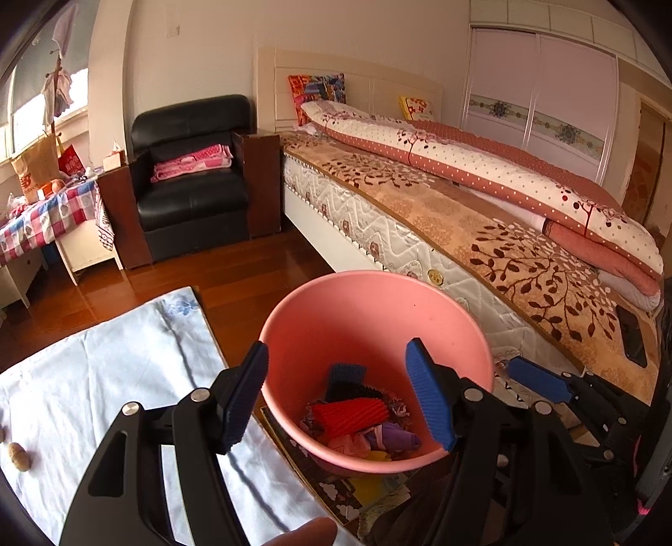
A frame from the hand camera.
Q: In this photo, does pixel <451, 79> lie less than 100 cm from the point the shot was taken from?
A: no
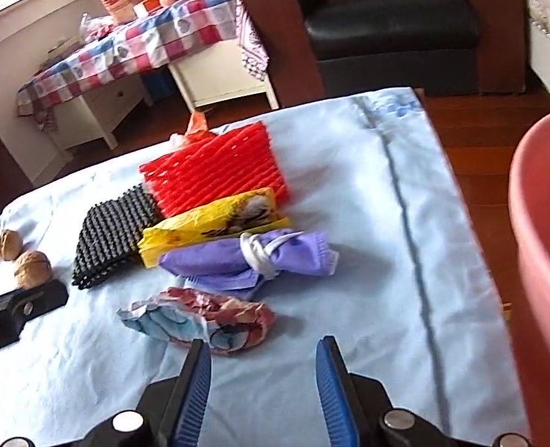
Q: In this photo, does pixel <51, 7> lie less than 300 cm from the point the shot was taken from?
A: yes
